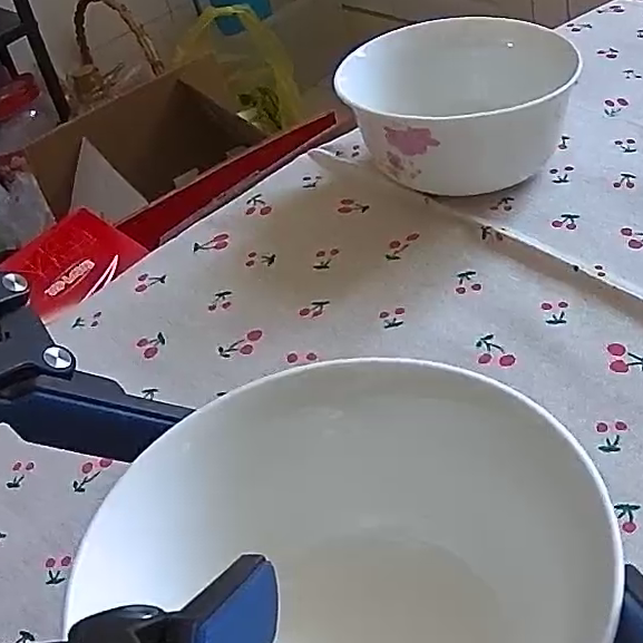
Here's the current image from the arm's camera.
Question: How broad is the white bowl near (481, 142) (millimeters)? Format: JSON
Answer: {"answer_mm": 87}

